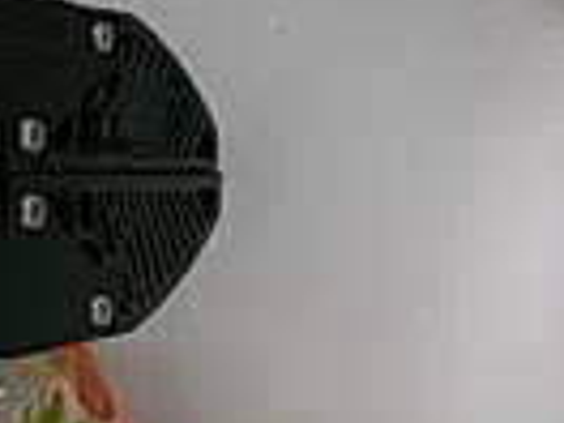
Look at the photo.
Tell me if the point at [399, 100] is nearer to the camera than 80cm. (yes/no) yes
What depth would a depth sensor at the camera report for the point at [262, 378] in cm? approximately 27.9cm
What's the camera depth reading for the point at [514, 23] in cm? approximately 36.4cm
